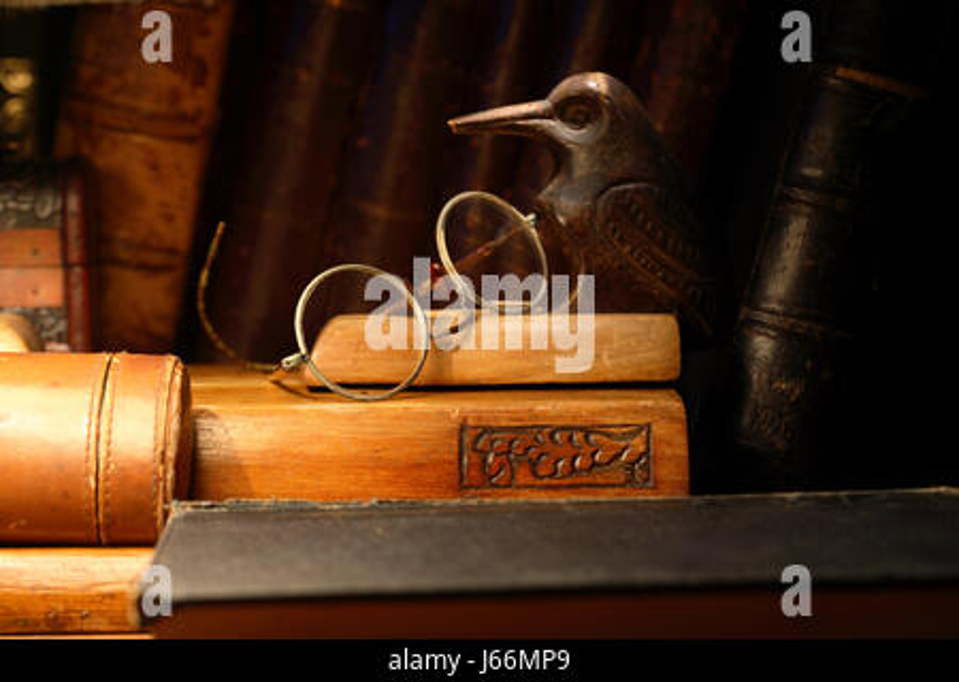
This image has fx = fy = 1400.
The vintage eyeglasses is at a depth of 47 cm.
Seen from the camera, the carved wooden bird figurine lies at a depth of 42 cm.
